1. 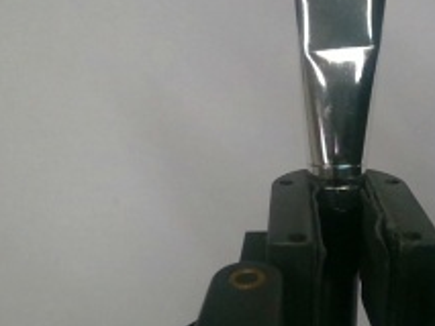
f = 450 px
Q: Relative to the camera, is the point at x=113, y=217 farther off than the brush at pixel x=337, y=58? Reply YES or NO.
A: YES
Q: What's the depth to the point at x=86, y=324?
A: around 17.9 centimeters
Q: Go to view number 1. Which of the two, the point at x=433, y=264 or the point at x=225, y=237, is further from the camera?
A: the point at x=225, y=237
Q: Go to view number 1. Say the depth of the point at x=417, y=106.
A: around 18.1 centimeters
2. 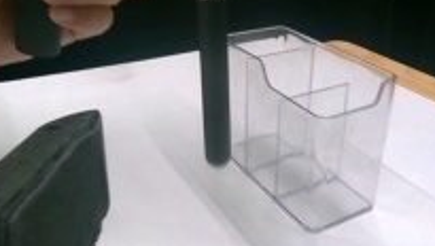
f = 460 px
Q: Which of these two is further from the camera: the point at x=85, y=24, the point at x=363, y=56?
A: the point at x=363, y=56
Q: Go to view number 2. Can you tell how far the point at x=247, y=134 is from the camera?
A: around 34.8 centimeters
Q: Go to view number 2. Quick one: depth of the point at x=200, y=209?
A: around 32.8 centimeters
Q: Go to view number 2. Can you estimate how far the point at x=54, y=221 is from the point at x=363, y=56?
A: around 62.7 centimeters
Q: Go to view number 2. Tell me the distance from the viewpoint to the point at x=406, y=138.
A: around 41.1 centimeters
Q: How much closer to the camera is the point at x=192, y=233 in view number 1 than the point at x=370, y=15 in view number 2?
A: 136.1 centimeters
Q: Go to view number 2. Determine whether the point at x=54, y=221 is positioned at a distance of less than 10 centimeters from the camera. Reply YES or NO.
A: YES
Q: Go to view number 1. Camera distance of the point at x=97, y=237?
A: around 18.8 centimeters
